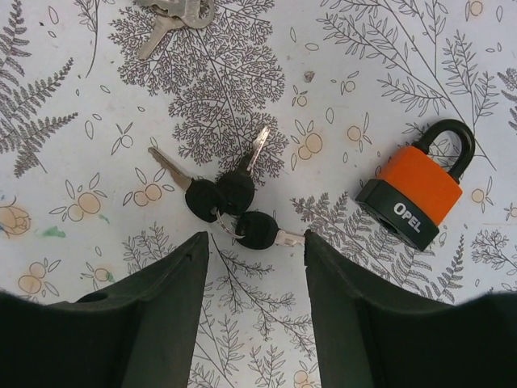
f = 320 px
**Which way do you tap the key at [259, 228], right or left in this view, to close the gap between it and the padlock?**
right

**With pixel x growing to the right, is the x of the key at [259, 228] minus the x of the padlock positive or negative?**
negative

